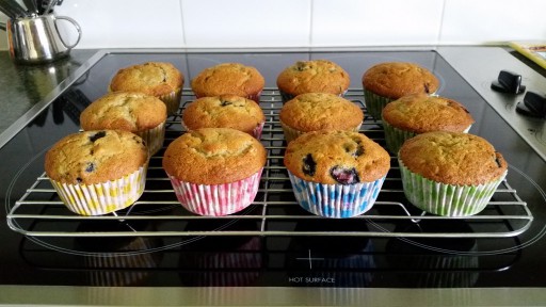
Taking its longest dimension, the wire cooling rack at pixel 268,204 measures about 14.2 inches.
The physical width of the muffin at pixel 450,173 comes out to 2.9 inches.
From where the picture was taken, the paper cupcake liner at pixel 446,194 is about 18.4 inches away.
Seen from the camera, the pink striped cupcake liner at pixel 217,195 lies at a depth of 18.6 inches.
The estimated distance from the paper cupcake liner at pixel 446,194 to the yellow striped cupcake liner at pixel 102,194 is 9.4 inches.
